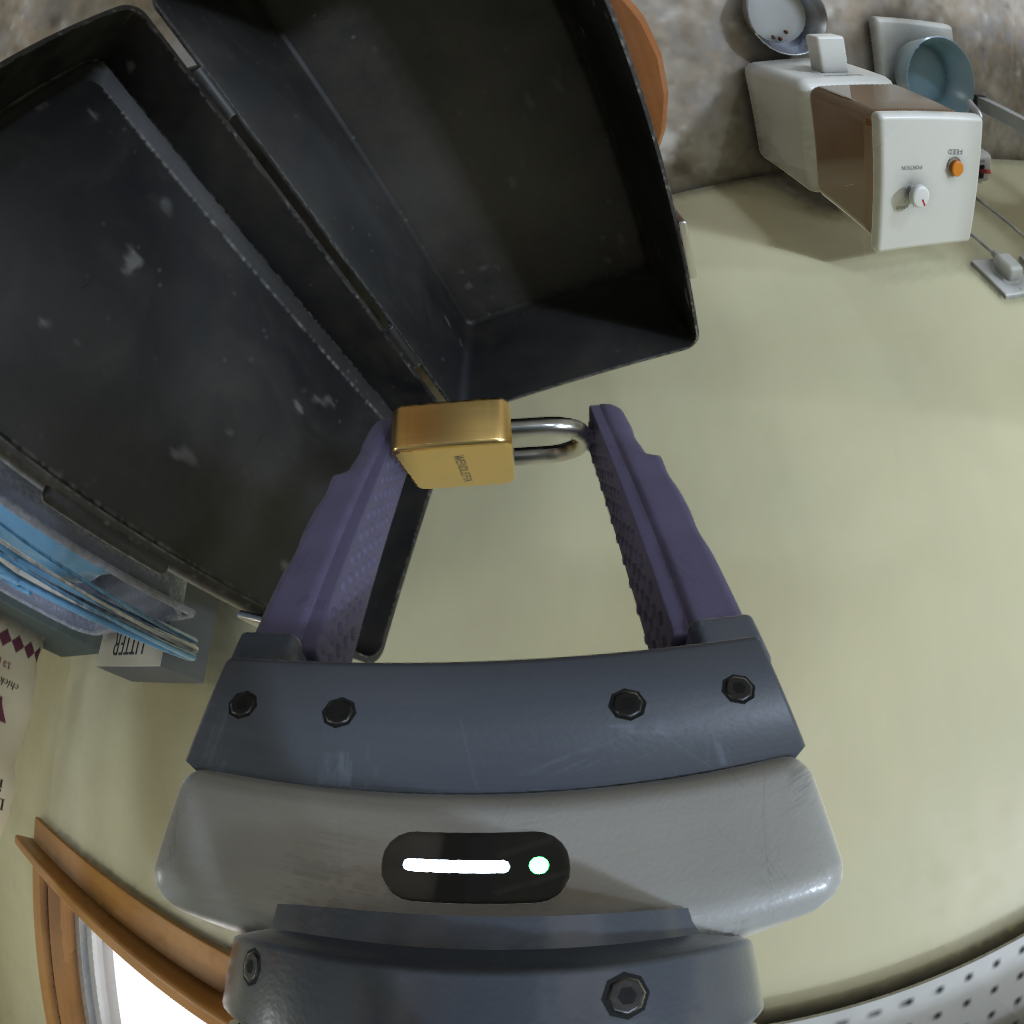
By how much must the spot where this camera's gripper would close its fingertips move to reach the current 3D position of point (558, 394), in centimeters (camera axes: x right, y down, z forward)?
(6.0, -11.1, 39.7)

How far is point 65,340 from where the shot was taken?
0.524ft

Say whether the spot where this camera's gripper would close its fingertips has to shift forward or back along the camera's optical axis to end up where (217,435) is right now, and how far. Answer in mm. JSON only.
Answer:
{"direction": "forward", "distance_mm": 88}

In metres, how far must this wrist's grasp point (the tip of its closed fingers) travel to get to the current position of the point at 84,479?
0.208

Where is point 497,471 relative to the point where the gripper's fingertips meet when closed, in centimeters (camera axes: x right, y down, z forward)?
(0.0, 1.4, -0.5)

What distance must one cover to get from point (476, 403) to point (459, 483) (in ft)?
0.126

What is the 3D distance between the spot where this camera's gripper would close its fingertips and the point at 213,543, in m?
0.197

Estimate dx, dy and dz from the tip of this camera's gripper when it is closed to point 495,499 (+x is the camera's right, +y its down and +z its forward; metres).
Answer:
(-0.013, 0.014, 0.353)

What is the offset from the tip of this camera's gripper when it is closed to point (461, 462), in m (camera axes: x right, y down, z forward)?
(-0.011, 0.012, -0.016)

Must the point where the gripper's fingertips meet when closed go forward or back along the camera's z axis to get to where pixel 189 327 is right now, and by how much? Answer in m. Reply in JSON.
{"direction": "forward", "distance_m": 0.063}

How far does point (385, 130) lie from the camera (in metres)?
0.289

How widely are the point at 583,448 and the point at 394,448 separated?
0.060 meters

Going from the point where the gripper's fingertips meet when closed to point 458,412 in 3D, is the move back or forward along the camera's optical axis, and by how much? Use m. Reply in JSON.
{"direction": "back", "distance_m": 0.027}

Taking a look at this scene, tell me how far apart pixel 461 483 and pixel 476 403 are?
1.51 inches

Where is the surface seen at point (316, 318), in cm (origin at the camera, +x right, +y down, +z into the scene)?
(-14.1, -13.9, 31.4)

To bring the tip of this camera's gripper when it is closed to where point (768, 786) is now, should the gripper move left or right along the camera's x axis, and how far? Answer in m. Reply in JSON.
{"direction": "right", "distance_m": 0.034}

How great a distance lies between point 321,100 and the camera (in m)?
0.256

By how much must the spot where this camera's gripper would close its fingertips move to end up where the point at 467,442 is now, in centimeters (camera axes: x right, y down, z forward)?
(-0.8, 0.8, -2.9)

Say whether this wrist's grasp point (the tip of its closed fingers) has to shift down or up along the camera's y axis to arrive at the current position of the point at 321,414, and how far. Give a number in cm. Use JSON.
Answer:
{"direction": "up", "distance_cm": 4.4}

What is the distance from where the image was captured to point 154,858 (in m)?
0.437
